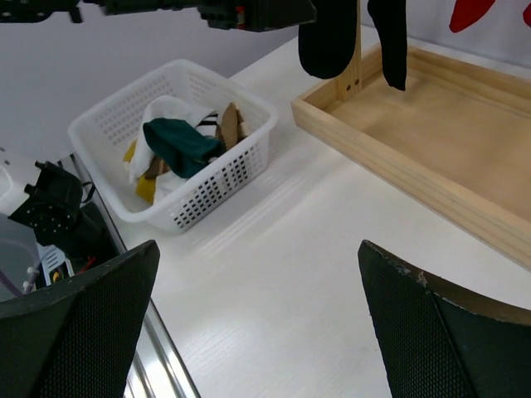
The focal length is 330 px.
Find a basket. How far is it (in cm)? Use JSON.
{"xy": [102, 133], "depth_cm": 62.8}
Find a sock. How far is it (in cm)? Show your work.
Pixel: (327, 41)
Edges: (298, 39), (355, 39)
Apparent size = 355 - 298 = 57 px
Physical size ≈ 8.1 cm
Distance = focal length × physical size / apparent size = 330 × 8.1 / 57 = 46.9 cm
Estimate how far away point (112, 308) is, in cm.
10.3
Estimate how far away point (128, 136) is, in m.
0.658
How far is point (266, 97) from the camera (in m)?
0.676
